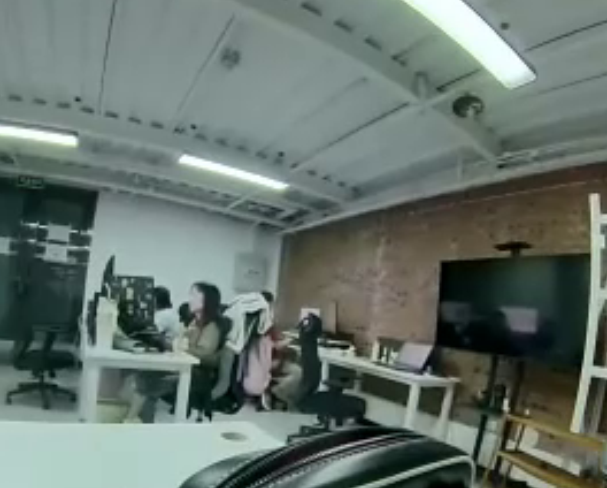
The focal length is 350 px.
[request] In this picture, how far from the camera is the point at (403,132)? (in centimeters) No need to be exact. Spell it out.
[reply] three hundred twenty-five centimetres
[request] Could you estimate how far the point at (500,330) is from the camera? (in centimeters) No need to be exact. Spell it out.
[reply] two hundred thirty-eight centimetres
[request] Is the point at (405,217) more than 170 centimetres from where the picture was taken?
[reply] yes
[request] Guess how far the point at (244,90) is from the lens. (in centimeters) No need to be exact. Spell it out.
[reply] two hundred eighty-six centimetres
[request] Which is at a greater distance from the camera, the point at (109,67) or the point at (350,171)?
[reply] the point at (350,171)
[request] Estimate how far from the lens the point at (77,208) is. (in centimeters) No need to be exact. Spell it out.
[reply] four hundred five centimetres
[request] Tell me how far it is between the point at (350,171) and the point at (77,208). (in centimeters) No need to be exact. Spell it out.
[reply] three hundred forty-one centimetres
[request] Please compute the straight-line distance between the point at (109,67) and the point at (244,90). (in centimeters) No need to be exact. Spell it out.
[reply] one hundred eight centimetres
